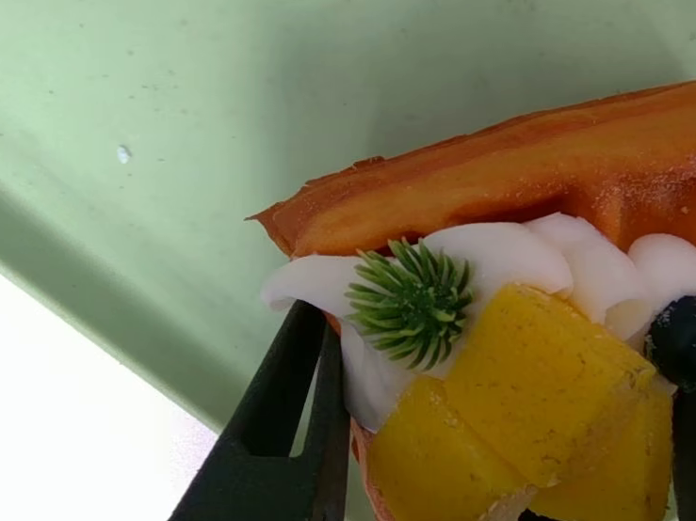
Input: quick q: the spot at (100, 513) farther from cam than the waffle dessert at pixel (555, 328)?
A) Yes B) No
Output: A) Yes
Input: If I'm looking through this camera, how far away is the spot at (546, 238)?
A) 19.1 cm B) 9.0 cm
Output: B) 9.0 cm
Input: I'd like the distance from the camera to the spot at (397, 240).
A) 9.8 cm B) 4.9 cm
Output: A) 9.8 cm
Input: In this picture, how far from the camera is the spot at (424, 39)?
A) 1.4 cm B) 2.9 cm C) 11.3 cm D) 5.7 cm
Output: C) 11.3 cm
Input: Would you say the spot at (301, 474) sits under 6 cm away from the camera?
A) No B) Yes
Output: A) No
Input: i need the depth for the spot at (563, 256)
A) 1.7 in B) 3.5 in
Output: B) 3.5 in
